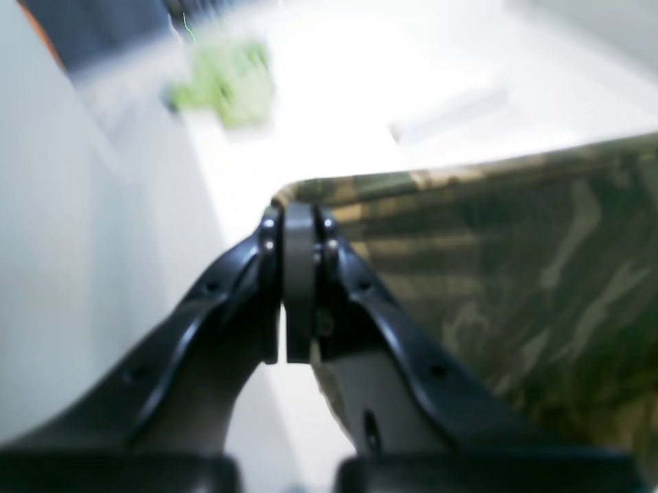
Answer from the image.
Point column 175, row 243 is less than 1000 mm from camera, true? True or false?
True

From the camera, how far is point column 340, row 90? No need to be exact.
Around 720 mm

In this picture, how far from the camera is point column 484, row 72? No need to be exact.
Around 696 mm

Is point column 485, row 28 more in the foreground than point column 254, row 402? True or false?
False

